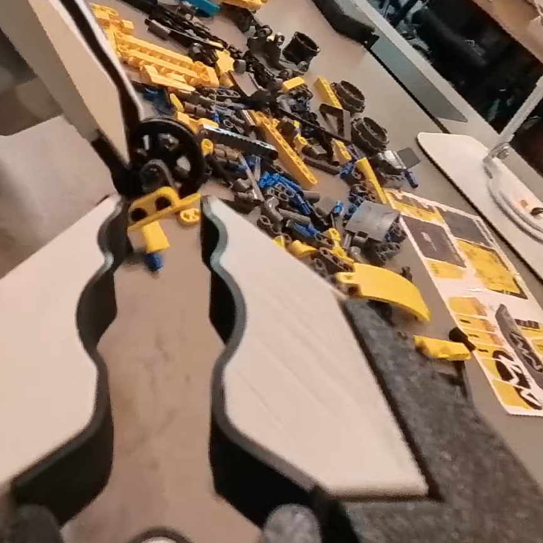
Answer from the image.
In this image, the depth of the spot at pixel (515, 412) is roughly 33.7 cm.
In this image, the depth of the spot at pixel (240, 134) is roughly 32.6 cm.
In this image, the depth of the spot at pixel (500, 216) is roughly 53.0 cm.
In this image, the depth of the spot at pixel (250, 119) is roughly 35.8 cm.
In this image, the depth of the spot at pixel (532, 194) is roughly 60.9 cm.
